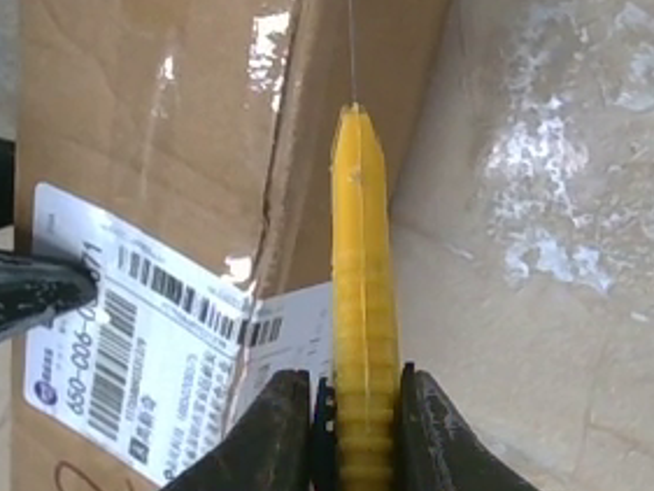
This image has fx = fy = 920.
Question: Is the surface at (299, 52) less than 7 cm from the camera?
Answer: no

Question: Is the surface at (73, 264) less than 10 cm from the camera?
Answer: no

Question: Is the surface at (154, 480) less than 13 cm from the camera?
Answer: no

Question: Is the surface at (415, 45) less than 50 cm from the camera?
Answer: yes

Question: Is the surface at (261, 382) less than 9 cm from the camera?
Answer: no

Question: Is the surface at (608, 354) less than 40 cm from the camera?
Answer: yes

